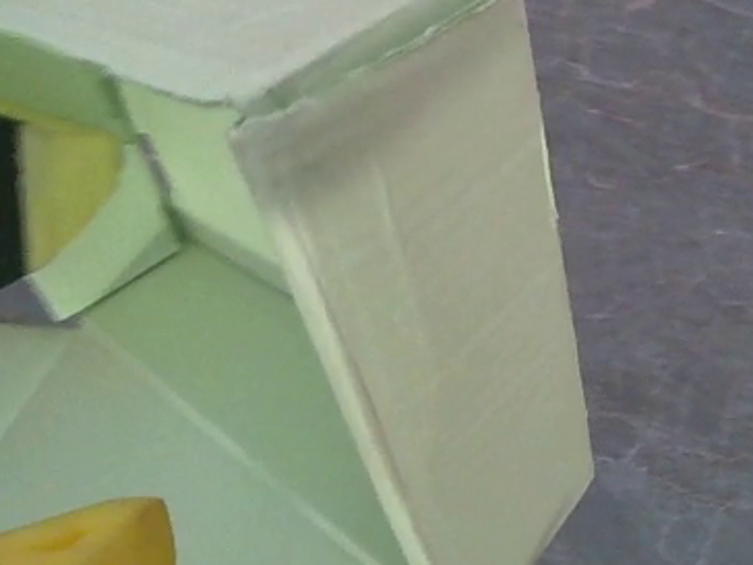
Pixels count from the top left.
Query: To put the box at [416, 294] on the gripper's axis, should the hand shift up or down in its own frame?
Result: up
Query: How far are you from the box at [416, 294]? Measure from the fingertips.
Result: 1.1 inches
